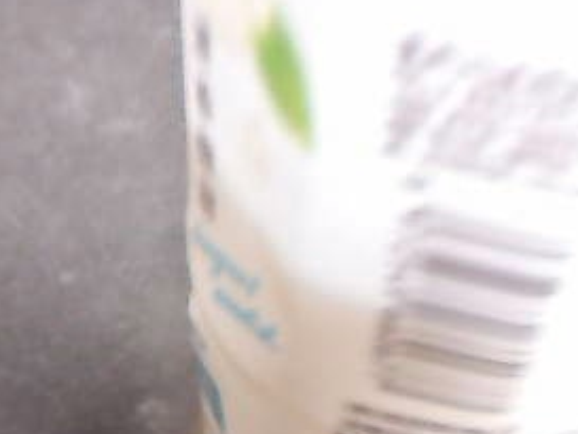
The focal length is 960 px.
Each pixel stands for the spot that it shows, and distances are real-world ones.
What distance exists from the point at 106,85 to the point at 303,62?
0.734 feet

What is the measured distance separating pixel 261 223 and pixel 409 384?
0.024m

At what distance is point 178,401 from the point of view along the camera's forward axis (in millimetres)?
229

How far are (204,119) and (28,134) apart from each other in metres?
0.192

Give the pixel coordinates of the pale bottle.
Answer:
(445, 238)

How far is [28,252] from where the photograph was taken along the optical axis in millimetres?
254

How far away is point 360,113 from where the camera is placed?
77mm

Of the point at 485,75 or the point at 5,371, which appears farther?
the point at 5,371

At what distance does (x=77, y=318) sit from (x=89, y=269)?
15 millimetres

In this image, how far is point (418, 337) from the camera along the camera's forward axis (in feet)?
0.310

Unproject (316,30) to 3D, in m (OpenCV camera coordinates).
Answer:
(0.002, -0.014, 0.075)

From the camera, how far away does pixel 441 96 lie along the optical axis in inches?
2.87

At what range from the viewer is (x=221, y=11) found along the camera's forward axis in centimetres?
8.5

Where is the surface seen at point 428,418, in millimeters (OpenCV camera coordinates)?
(15, 22, 105)

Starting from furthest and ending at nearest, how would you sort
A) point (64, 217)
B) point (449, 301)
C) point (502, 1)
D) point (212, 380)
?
point (64, 217) → point (212, 380) → point (449, 301) → point (502, 1)

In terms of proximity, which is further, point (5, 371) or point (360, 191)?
point (5, 371)

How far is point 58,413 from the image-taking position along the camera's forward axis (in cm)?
22.6

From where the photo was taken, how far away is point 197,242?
0.381 ft
